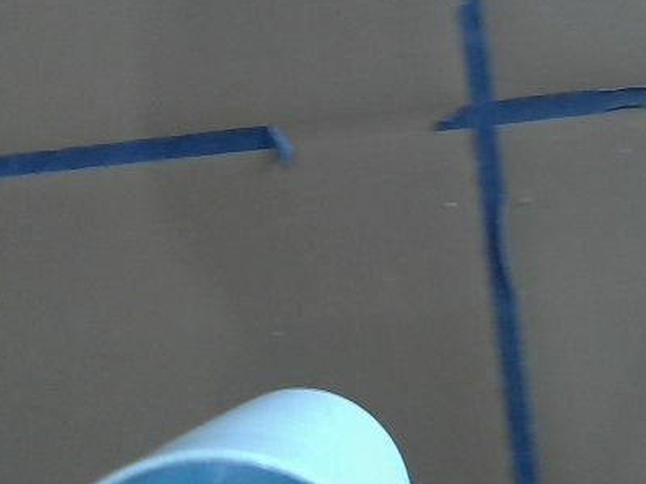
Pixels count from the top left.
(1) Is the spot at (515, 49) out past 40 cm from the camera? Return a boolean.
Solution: False
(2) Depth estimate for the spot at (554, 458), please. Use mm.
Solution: 301 mm.
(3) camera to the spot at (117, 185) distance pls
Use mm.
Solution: 327 mm.
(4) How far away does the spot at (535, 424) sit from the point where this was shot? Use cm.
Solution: 30.2 cm.
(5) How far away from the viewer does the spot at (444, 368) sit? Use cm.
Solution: 30.7 cm.
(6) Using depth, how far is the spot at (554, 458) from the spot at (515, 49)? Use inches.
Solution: 6.5 in.
